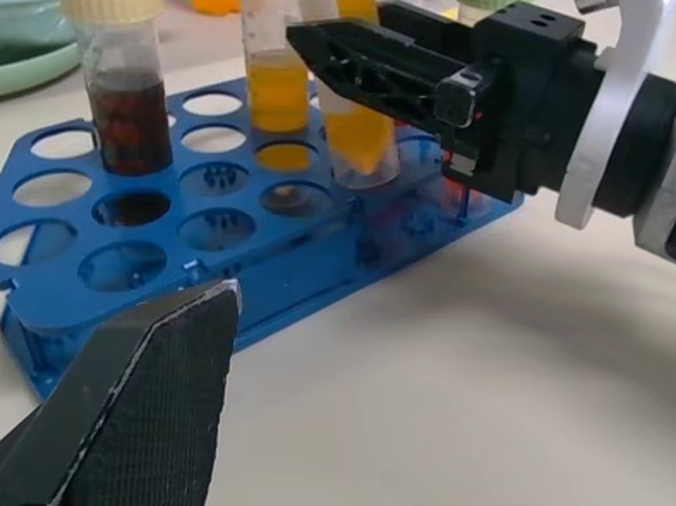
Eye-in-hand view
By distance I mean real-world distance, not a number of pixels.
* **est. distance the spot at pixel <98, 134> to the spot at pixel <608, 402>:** 22 centimeters
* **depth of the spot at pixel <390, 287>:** 30 centimeters
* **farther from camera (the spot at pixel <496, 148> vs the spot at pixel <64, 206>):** the spot at pixel <64, 206>
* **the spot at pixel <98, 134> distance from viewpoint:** 29 centimeters
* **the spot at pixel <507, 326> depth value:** 27 centimeters
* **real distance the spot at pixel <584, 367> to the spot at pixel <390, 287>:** 9 centimeters
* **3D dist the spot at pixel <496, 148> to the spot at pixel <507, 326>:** 8 centimeters
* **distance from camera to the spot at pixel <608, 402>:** 23 centimeters
